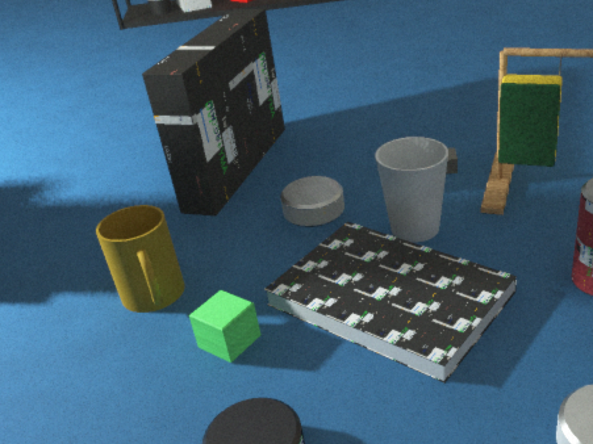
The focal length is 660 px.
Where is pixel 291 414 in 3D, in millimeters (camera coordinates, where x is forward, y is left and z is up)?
(579, 4, -167)

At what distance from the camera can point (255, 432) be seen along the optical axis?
1.864 ft

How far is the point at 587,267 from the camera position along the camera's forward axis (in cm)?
67.8

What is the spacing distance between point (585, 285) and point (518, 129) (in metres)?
0.234

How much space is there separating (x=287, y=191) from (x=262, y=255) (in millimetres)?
108

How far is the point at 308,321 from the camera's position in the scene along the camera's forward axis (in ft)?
2.395

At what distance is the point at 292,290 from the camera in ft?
2.438

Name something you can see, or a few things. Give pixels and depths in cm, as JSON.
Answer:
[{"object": "sponge", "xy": [529, 120], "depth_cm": 81.5}, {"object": "cube", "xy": [225, 326], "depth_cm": 67.3}, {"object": "box", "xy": [216, 109], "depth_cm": 92.6}]

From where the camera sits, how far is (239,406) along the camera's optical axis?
0.596 meters

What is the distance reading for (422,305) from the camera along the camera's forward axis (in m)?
0.690

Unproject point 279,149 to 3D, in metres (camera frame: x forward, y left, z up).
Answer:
(1.104, 0.026, 0.120)

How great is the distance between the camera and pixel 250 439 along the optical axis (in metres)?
0.563

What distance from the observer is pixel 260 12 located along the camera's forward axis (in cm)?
103.9
